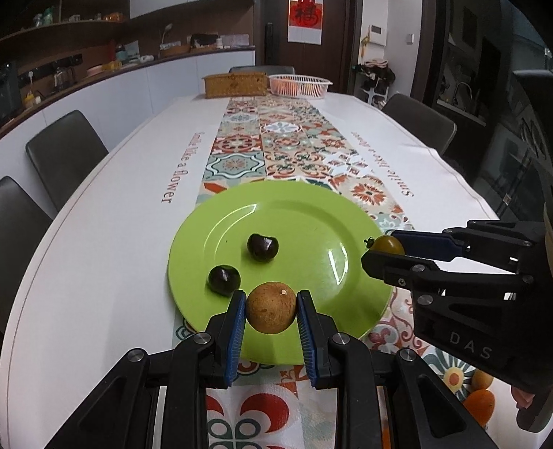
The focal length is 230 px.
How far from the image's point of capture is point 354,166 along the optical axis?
378 mm

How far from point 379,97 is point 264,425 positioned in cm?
226.9

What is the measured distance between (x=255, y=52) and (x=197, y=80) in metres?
0.533

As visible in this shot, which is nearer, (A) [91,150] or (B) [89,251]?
(B) [89,251]

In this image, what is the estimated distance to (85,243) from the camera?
227mm

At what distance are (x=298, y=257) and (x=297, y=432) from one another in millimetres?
161

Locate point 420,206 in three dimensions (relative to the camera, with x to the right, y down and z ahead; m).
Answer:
(0.229, -0.033, 0.306)

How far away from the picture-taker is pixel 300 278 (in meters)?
0.203

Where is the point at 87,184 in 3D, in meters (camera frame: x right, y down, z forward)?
(-0.385, -0.090, 0.336)

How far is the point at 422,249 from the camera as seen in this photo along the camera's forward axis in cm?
13.1

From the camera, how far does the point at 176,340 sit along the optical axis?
0.156 metres

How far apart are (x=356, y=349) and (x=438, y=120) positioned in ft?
2.450

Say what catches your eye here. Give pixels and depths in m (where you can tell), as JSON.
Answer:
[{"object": "round brown fruit", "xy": [270, 307], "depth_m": 0.100}, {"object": "pink basket", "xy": [298, 85], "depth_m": 0.741}, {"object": "orange fruit", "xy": [479, 406]}, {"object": "green plate", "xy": [310, 210], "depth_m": 0.265}, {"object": "woven box", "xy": [235, 84], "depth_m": 0.761}]

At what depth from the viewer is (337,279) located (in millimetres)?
202

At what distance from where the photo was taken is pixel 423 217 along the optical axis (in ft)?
0.939

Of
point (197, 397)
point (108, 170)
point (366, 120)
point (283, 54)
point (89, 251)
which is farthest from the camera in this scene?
point (283, 54)

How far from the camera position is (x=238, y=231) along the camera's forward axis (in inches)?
9.50

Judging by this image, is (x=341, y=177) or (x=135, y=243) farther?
(x=341, y=177)
